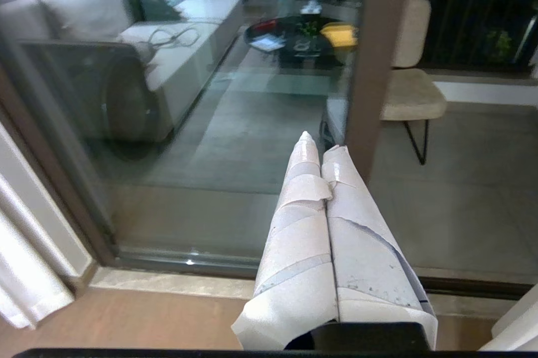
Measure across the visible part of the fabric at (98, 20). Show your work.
Actual size: about 17.3 cm
Endpoints: (55, 20), (131, 20)
Size in pixels = 131 - 55 = 76 px
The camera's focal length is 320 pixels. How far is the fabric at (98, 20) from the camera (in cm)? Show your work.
Distance from the camera = focal length * actual size / size in pixels = 320 * 17.3 / 76 = 72.8 cm
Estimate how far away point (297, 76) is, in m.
0.754
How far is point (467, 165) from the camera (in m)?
1.872
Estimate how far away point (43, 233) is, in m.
1.050
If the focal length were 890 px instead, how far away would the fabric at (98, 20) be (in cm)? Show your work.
Distance from the camera = focal length * actual size / size in pixels = 890 * 17.3 / 76 = 202.6 cm
